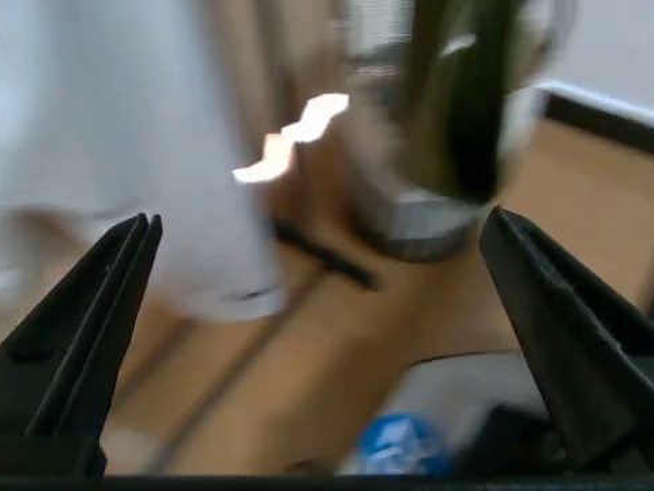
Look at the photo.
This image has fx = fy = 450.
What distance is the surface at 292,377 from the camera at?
Somewhere near 80.8 cm.

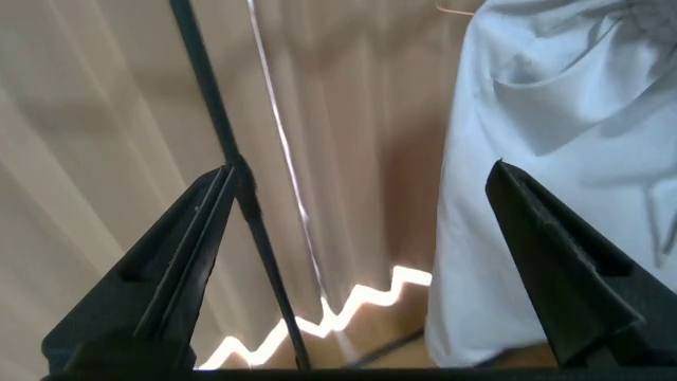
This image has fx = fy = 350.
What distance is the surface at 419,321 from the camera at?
Somewhere near 101.3 cm.

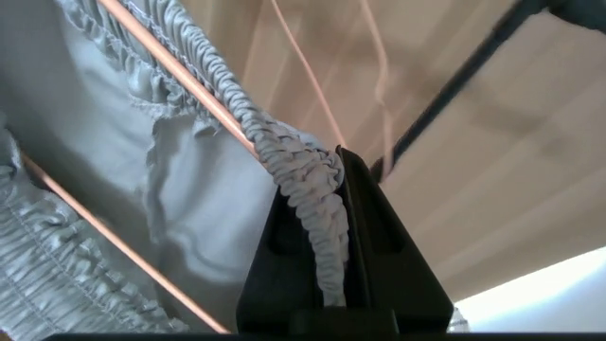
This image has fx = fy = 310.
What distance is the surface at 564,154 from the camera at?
Somewhere near 63.8 cm.

